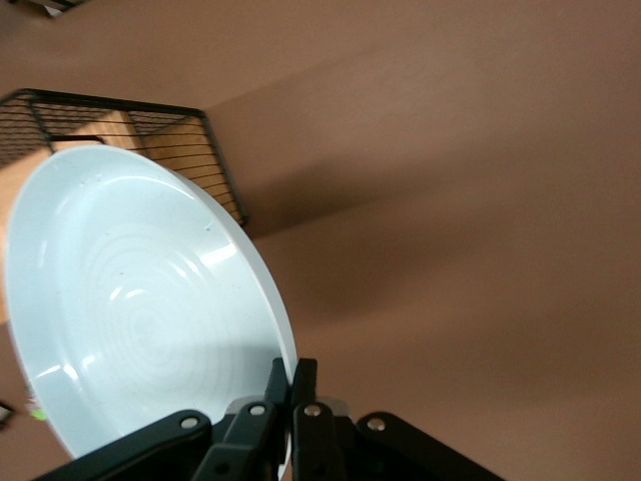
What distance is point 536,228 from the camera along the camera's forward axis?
1.488ft

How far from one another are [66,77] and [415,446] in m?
0.631

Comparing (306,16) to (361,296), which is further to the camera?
(361,296)

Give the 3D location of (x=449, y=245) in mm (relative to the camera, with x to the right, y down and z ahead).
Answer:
(156, 4, 480)

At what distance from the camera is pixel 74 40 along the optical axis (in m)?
0.508

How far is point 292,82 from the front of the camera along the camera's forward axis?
1.530ft

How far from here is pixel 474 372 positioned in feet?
1.700

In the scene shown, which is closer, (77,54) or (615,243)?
(615,243)

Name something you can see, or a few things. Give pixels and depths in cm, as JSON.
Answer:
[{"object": "plate", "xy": [140, 312], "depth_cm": 19.1}]

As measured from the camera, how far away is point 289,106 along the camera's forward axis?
47.5 cm

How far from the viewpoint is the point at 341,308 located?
1.751 ft

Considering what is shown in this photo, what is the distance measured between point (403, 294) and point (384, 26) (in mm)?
321

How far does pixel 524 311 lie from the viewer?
0.482m

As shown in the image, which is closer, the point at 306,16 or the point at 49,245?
the point at 49,245

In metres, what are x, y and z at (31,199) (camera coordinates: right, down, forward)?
(-0.135, -0.019, 0.177)

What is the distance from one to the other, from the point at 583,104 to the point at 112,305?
0.476 metres

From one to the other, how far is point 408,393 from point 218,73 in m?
0.498

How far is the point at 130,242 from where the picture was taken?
18.1 centimetres
